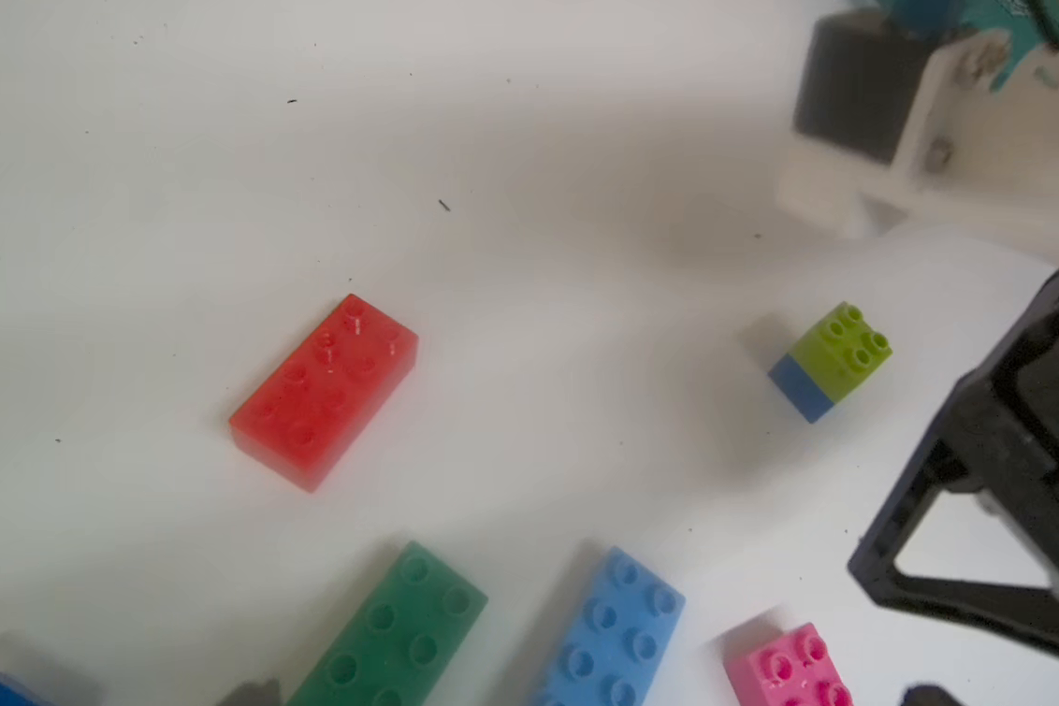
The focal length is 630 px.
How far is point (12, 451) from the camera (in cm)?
19.9
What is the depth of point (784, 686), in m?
0.220
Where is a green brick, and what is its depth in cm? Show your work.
Position in the image: (354, 705)
Endpoints: (335, 641), (420, 705)
Apparent size = √((420 − 335)² + (705 − 641)²) = 106 px
True size ≈ 3.0 cm
Distance = focal length × true size / apparent size = 630 × 3.0 / 106 = 17.8 cm
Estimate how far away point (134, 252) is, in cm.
24.3
